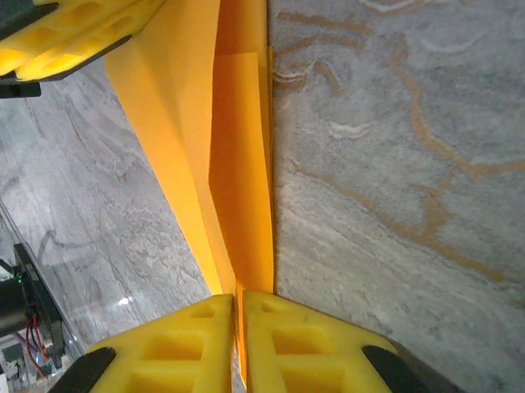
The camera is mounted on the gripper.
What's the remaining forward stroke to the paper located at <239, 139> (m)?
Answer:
0.015
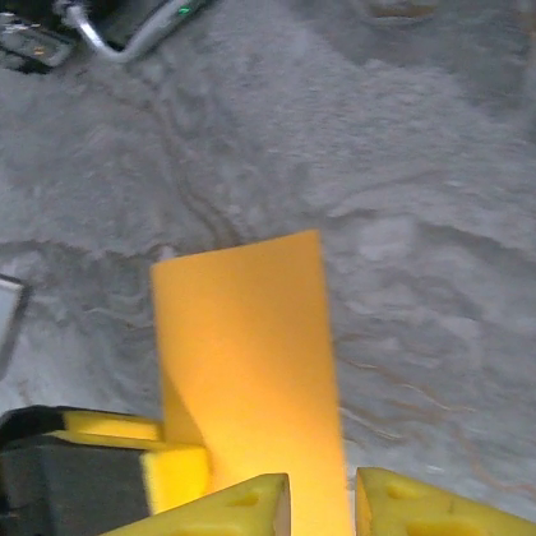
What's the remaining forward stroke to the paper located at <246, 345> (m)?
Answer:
0.124
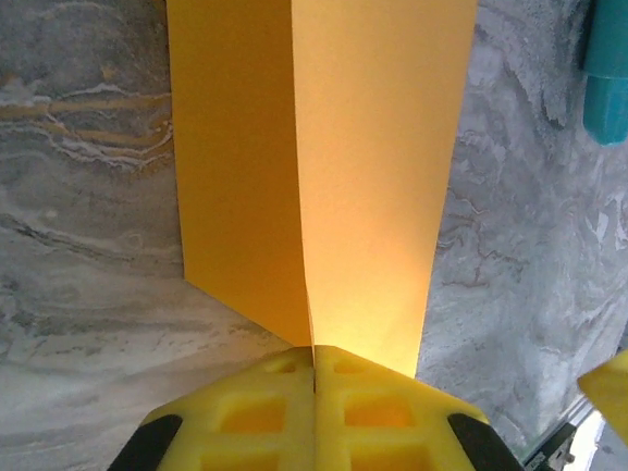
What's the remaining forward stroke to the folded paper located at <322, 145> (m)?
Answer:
0.033
